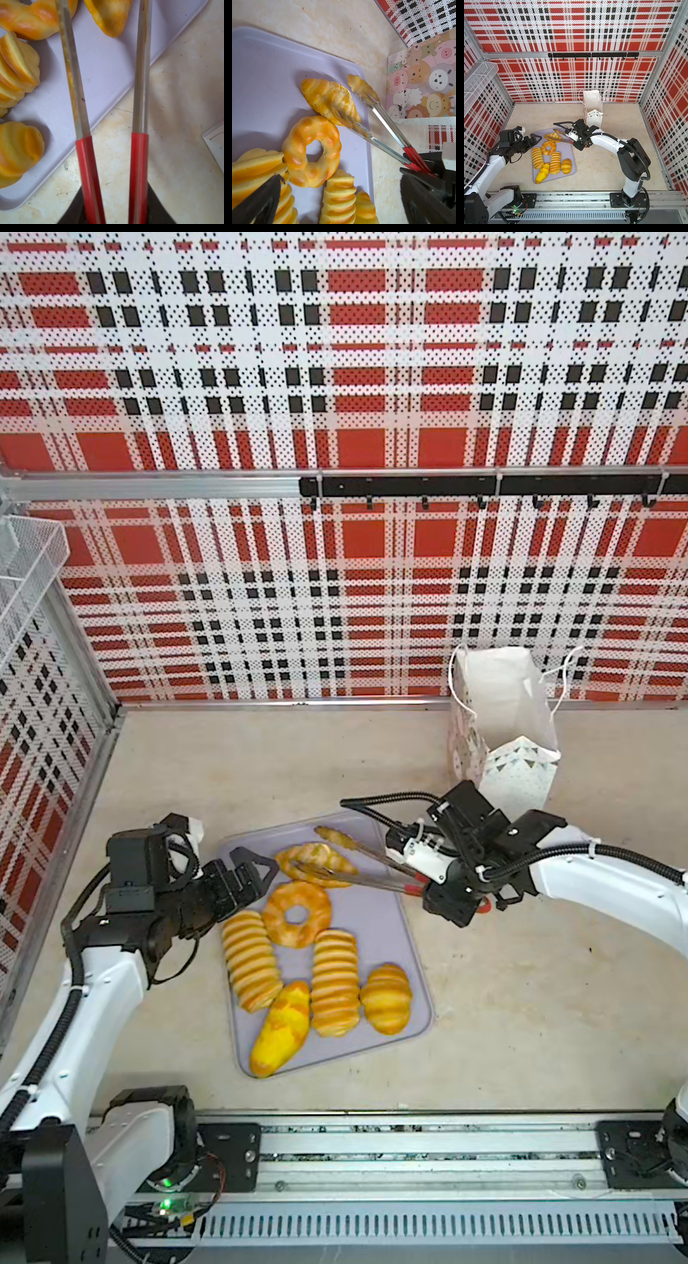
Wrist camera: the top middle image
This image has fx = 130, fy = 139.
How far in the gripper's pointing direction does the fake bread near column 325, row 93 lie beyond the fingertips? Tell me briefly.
5.1 in forward.
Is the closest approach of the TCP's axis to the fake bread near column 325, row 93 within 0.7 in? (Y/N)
N.
